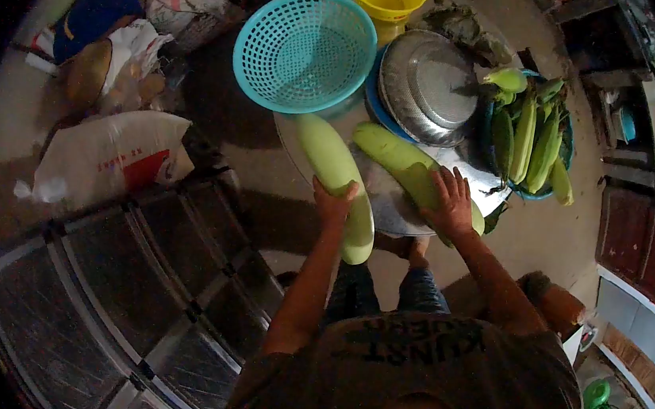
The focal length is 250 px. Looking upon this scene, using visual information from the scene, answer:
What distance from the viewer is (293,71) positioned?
570 millimetres

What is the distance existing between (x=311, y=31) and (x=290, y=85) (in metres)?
0.170

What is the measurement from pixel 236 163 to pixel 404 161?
3.335 feet

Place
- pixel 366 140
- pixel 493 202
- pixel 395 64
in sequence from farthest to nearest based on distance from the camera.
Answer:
pixel 493 202
pixel 366 140
pixel 395 64

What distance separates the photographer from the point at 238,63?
1.613 ft

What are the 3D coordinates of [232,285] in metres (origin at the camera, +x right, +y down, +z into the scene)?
(-0.351, 0.290, 0.816)

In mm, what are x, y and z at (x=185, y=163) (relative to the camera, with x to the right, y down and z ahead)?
(-530, -158, 799)

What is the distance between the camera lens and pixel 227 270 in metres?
0.842

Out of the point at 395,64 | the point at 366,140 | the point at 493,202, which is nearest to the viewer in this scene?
the point at 395,64

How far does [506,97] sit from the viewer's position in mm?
405

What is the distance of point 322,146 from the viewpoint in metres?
0.517

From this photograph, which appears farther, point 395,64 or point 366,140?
point 366,140

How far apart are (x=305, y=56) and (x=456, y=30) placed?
0.416 metres

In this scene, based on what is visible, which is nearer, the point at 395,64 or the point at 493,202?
the point at 395,64

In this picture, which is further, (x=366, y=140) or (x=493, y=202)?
(x=493, y=202)

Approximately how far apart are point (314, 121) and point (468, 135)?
399 millimetres

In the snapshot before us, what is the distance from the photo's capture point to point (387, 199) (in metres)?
0.635

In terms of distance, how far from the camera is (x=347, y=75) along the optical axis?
1.809 ft

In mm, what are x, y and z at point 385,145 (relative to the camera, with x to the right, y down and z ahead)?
(126, -130, 519)

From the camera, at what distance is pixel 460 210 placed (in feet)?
1.494

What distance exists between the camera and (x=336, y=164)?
519mm

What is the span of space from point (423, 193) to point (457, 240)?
0.139m

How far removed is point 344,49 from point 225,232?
820 mm
